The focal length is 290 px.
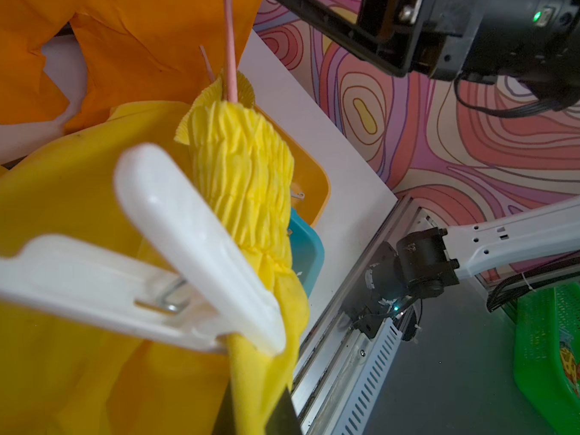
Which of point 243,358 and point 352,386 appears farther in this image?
point 352,386

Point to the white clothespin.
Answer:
(150, 270)

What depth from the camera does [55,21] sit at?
0.978 feet

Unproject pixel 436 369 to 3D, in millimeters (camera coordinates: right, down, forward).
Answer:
(254, 252, 550)

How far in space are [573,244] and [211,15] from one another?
50.4cm

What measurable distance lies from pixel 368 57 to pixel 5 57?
42.7 centimetres

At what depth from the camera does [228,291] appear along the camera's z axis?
6.1 cm

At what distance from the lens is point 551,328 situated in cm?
64.8

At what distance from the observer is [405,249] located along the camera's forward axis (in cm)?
47.4

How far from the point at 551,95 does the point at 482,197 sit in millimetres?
548

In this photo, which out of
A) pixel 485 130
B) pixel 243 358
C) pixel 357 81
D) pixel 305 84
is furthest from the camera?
pixel 305 84

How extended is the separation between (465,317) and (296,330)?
2.288ft

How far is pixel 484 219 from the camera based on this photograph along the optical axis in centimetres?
71.8

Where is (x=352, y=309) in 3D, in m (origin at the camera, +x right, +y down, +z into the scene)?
(0.100, 0.144, 0.498)

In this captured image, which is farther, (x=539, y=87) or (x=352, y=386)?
(x=352, y=386)

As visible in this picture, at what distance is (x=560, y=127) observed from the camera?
579 mm

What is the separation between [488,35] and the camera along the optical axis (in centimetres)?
17.2

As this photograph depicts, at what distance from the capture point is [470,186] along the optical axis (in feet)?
2.298
